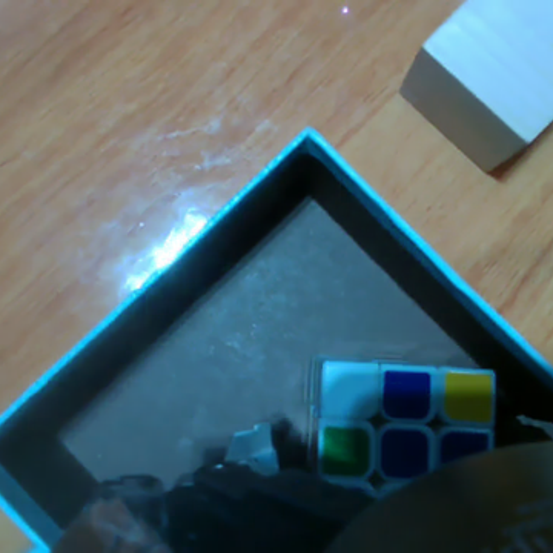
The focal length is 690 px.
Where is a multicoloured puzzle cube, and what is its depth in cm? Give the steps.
Pixel: (403, 415)
Opposite edges: (316, 423), (491, 430)
Apparent span = √((491 − 316)² + (430 − 423)²) = 175 px
Actual span ≈ 5.6 cm
Depth = focal length × actual span / apparent span = 690 × 5.6 / 175 = 22.1 cm
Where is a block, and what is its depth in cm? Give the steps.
Pixel: (349, 378)
Opposite edges: (320, 390), (380, 390)
Apparent span = 380 − 320 = 60 px
Actual span ≈ 1.9 cm
Depth = focal length × actual span / apparent span = 690 × 1.9 / 60 = 21.9 cm
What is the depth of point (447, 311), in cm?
25.7
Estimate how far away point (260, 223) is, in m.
0.268
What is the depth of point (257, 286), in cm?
28.0
